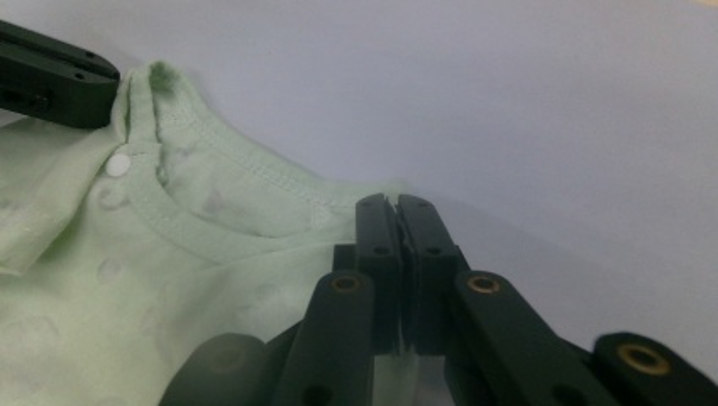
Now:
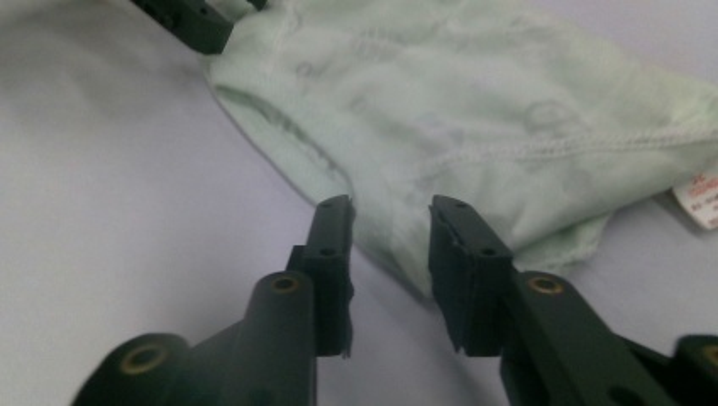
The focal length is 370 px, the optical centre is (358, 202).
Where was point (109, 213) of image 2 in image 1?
out of view
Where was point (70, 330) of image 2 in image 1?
out of view
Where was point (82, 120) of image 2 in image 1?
out of view
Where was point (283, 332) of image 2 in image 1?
on the gripper
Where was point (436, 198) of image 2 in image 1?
moved
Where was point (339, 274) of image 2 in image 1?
on the gripper
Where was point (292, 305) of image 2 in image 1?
on the gripper
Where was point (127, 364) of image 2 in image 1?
on the gripper
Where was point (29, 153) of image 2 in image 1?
out of view
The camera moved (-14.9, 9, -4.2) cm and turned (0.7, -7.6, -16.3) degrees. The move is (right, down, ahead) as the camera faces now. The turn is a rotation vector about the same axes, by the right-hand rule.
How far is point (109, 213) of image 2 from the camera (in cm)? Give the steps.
Match in image 1: out of view, so can't triangulate
Estimated depth ≈ 14.1 cm
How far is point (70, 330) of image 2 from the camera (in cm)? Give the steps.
Match in image 1: out of view, so can't triangulate
Estimated depth ≈ 12.0 cm
